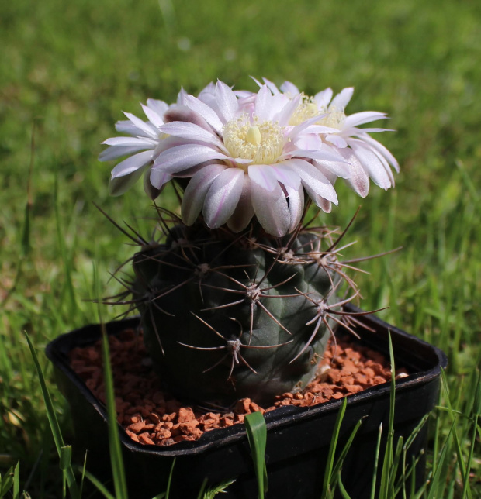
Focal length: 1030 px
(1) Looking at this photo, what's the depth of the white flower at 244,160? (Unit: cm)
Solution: Maybe 20.8 centimeters.
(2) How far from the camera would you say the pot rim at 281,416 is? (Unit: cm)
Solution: Estimated at 22.0 centimeters.
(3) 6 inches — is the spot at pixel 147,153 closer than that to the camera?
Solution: Nope.
